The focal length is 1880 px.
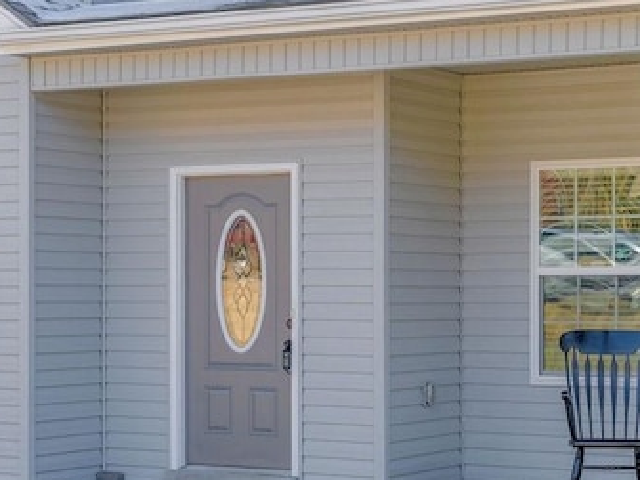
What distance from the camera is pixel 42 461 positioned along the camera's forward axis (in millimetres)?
11986

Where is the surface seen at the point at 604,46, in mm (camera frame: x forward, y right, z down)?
(10117, 1509, -1022)

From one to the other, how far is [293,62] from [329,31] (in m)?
0.36

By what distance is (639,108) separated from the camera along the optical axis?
38.8ft

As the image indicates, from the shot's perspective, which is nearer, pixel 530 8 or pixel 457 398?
pixel 530 8

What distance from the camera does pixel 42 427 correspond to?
39.4 feet

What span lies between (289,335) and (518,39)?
102 inches

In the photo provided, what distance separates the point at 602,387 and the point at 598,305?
0.84 meters

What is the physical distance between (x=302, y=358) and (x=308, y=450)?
0.57 metres

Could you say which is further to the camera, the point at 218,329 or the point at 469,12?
the point at 218,329

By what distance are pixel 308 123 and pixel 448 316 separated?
5.07ft

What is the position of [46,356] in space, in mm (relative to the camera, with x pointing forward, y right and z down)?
(12063, -1760, 750)

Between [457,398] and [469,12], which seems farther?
[457,398]

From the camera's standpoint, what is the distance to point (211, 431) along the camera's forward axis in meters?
12.2

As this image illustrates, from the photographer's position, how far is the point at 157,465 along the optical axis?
12.3 meters

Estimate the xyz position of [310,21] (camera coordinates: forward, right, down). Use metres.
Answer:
(10.79, -0.06, -1.24)

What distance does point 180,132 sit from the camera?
12.3 m

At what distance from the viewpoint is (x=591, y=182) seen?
12.0 metres

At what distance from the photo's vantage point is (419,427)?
11758 millimetres

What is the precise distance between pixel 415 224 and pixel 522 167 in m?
0.87

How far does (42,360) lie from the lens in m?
12.0
